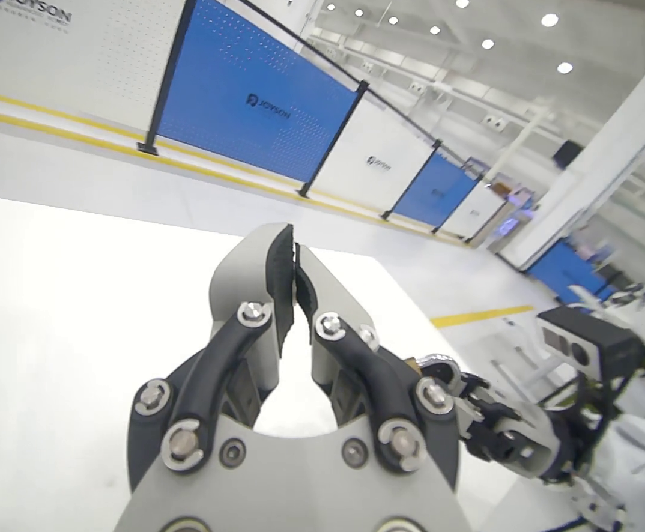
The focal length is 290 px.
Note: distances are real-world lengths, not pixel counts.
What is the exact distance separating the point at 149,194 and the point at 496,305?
3.70 meters

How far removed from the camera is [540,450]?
0.22 m

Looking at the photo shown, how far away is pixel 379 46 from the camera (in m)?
5.89

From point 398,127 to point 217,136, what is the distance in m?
1.83

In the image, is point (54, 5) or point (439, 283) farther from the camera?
point (439, 283)

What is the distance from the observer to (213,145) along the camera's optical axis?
2.11 m

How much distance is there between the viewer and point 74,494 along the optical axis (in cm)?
20.2

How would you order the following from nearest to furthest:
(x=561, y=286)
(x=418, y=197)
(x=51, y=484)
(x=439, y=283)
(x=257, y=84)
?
(x=51, y=484) < (x=257, y=84) < (x=439, y=283) < (x=418, y=197) < (x=561, y=286)

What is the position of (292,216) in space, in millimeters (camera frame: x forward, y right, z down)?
(2307, -247, -402)

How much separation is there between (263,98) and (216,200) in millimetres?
882

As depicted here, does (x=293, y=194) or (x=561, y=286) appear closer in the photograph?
(x=293, y=194)

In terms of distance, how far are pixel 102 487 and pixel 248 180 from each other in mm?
2340

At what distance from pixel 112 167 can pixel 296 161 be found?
1.49 metres

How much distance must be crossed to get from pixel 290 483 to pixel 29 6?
226.9 cm

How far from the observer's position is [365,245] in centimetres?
268.6

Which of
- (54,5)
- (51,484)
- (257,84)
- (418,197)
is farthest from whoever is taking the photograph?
(418,197)

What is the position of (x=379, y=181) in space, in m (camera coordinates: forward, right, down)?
(3.349, 0.669, -0.993)

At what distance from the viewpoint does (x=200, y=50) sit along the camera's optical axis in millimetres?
1646

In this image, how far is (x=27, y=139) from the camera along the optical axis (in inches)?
50.64

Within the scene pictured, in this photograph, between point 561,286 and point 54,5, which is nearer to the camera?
point 54,5

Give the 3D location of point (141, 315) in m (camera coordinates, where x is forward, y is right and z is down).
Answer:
(0.352, -0.231, 0.064)

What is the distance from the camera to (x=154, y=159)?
1.80 metres

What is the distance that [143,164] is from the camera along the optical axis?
169.1 cm
